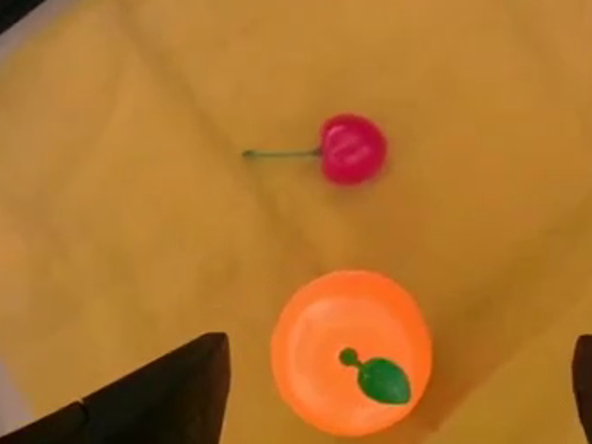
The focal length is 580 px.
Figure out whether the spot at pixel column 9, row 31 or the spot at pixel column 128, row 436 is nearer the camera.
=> the spot at pixel column 128, row 436
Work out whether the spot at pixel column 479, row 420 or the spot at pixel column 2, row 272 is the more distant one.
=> the spot at pixel column 2, row 272
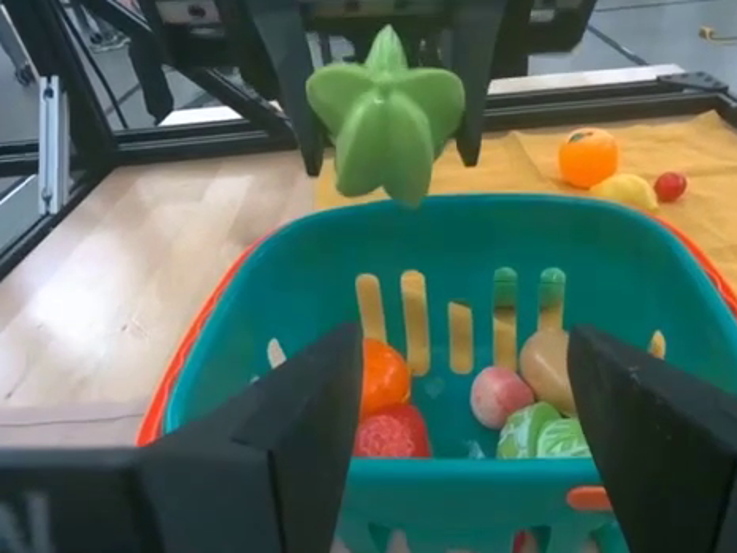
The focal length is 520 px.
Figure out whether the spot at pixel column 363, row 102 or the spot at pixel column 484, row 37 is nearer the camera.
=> the spot at pixel column 363, row 102
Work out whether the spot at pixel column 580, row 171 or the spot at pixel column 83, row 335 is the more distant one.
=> the spot at pixel column 580, row 171
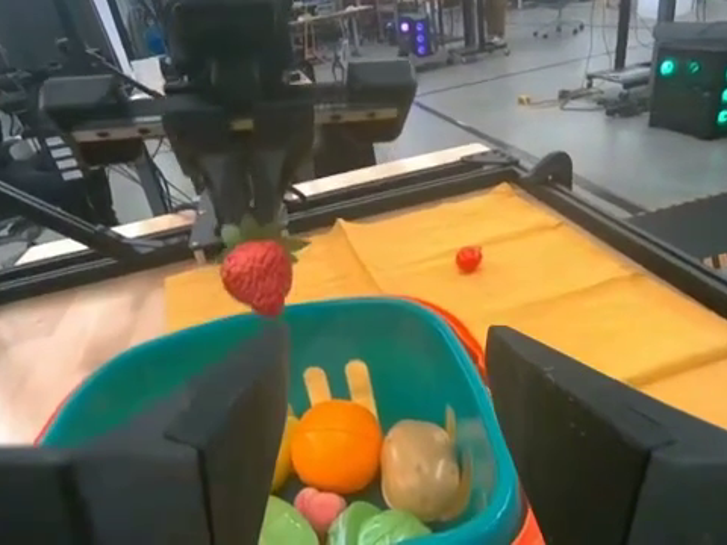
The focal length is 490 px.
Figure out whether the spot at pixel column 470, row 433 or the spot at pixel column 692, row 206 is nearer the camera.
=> the spot at pixel column 470, row 433
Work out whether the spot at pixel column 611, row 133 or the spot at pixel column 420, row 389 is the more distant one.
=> the spot at pixel column 611, row 133
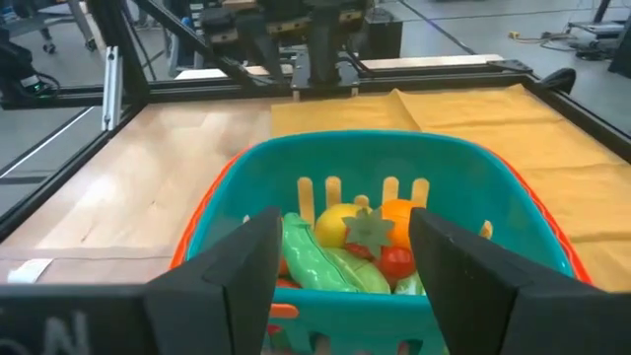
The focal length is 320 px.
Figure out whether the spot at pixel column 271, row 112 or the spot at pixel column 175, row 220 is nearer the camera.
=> the spot at pixel column 175, row 220
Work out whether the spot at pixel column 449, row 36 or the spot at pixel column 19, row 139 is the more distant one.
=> the spot at pixel column 449, row 36
